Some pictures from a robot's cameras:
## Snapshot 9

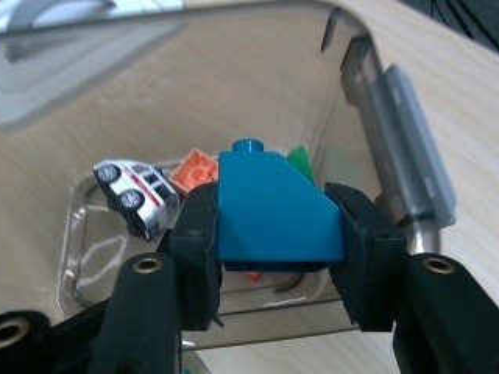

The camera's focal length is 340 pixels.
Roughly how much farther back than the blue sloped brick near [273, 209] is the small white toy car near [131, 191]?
133 millimetres.
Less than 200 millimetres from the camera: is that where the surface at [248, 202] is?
Yes.
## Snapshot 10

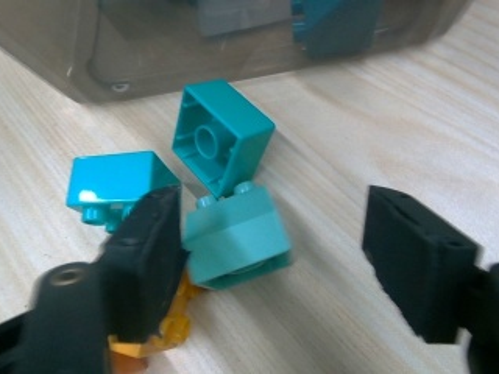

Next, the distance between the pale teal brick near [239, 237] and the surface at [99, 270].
48 millimetres.
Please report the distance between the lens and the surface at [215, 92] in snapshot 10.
126 millimetres.
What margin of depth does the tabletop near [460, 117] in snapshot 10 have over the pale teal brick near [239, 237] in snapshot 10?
37 millimetres.
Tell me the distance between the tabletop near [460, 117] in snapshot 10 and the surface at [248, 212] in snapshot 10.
101 millimetres.
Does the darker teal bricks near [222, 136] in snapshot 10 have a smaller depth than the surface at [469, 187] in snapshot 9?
Yes.
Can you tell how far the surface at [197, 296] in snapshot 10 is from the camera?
131 millimetres.
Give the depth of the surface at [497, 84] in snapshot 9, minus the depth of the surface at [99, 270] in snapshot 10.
245 millimetres.
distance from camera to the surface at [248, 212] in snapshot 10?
111 millimetres.
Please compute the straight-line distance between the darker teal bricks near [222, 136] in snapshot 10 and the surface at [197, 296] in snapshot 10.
62 millimetres.
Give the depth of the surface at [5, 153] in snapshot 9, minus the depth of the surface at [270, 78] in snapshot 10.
141 millimetres.
